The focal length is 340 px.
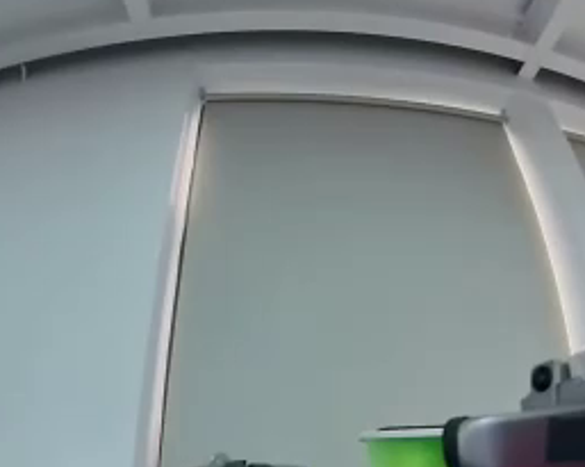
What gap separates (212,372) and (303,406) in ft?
1.039

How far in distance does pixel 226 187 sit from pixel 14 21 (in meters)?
1.601

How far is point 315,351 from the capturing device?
1097 mm

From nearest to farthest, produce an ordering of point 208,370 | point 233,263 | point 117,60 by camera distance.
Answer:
point 208,370 < point 233,263 < point 117,60

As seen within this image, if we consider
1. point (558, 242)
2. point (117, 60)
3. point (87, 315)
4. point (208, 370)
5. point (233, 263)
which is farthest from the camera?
point (117, 60)

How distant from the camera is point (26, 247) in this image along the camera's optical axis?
41.12 inches

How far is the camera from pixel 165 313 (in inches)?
41.85

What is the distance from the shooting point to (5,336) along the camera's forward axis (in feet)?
2.857

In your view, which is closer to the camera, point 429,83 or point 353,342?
point 353,342

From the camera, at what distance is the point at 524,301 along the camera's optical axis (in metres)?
1.269

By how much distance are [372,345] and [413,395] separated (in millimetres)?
219

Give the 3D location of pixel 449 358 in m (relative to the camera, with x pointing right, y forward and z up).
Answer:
(0.564, 1.125, -0.422)

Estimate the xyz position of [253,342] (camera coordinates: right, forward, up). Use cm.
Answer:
(-12.5, 109.2, -36.1)

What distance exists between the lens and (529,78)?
1.720m

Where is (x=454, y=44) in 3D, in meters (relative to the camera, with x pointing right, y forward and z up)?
(0.799, 1.597, 0.941)

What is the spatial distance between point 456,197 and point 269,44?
1142 mm

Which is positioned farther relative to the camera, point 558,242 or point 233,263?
point 558,242

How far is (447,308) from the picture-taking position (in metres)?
1.220

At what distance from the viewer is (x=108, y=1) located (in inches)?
58.65

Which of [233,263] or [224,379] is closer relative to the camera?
[224,379]

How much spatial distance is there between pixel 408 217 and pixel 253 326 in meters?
0.767

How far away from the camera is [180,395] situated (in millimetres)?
980

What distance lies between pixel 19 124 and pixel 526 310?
242.4cm
